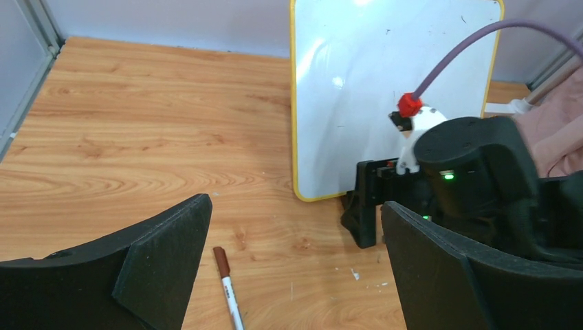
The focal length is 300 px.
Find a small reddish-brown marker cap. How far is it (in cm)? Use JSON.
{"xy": [219, 251], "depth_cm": 38.4}
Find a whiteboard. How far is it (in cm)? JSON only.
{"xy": [371, 44], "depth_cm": 38.1}
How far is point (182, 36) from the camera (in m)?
0.61
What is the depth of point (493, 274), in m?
0.07
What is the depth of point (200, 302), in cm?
35.4
